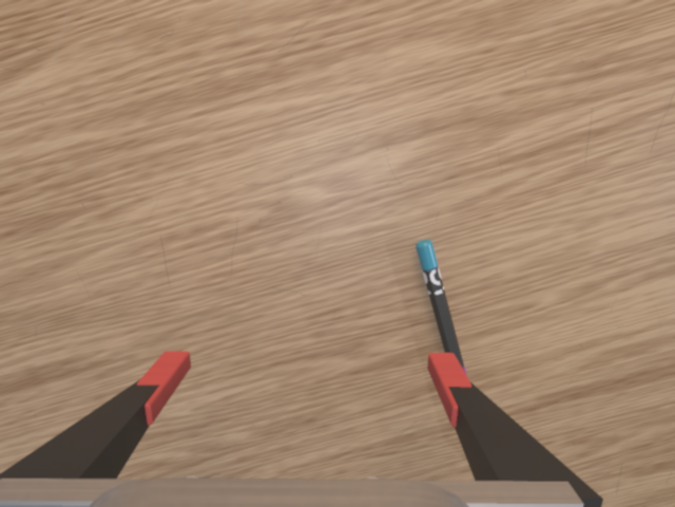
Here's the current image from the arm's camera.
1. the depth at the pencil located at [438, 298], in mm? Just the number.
168
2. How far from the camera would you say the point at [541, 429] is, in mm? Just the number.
198
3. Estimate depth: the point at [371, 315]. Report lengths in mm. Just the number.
176
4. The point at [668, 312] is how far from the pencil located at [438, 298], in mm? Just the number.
118
